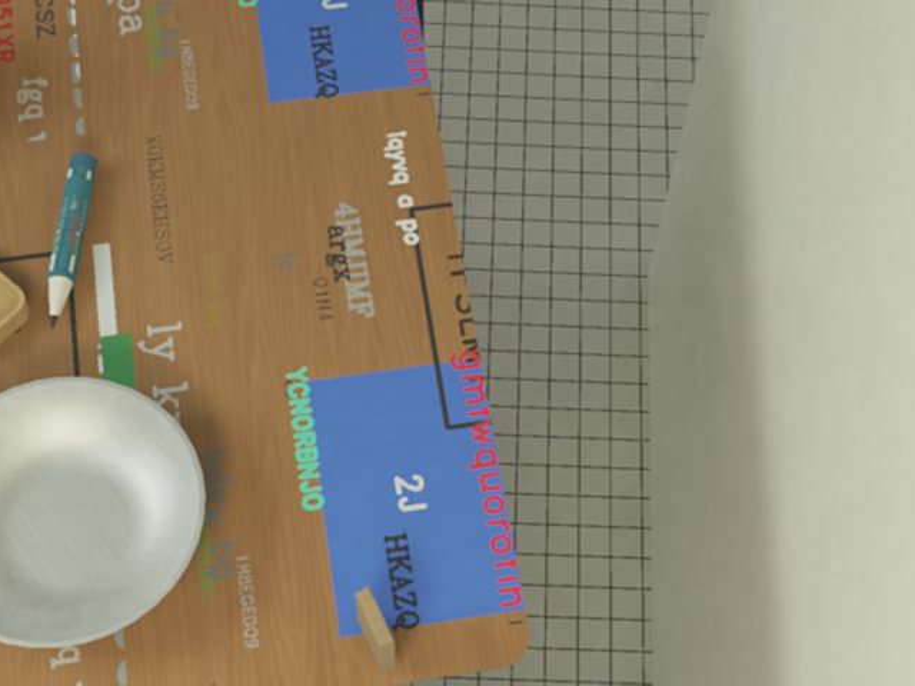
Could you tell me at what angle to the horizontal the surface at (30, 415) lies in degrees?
47
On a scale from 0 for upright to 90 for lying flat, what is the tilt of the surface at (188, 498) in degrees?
38
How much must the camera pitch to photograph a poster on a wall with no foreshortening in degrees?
64
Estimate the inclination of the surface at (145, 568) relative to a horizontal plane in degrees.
32
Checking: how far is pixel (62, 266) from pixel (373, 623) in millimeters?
305
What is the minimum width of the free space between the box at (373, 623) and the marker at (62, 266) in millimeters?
257
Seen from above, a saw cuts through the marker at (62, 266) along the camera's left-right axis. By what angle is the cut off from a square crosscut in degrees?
2
